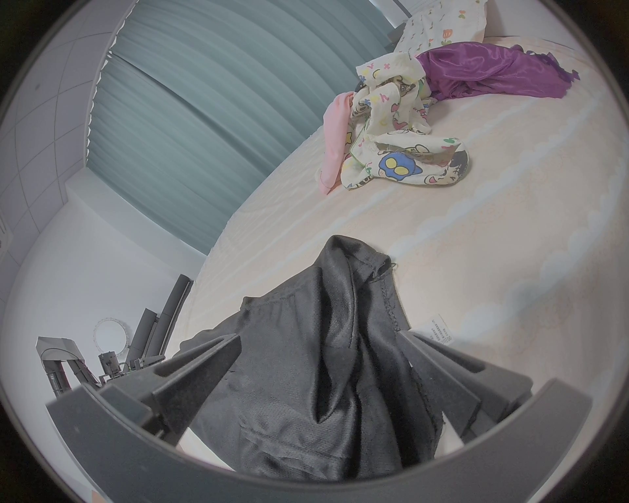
Prompt: Distance from camera: which is greater, point [396, 263] or point [443, 252]?
Response: Point [396, 263] sits farther back.

Prompt: How far from point [358, 160] is point [190, 260]?
Response: Close to 260.3cm.

Prompt: What's the depth of point [190, 260] in this frame?
Response: Roughly 207.0cm.

Prompt: Hey, which is nearer the camera, point [317, 115] or point [371, 385]?
Response: Point [371, 385], by the look of it.

Prompt: Estimate depth: point [325, 101].
Response: Looks like 106.2cm.

Prompt: What is the direct line distance between point [443, 252] and point [317, 115]?
Response: roughly 151.1cm

Prompt: What's the distance to point [358, 160] from the camera position?
Response: I'd estimate 21.0cm.

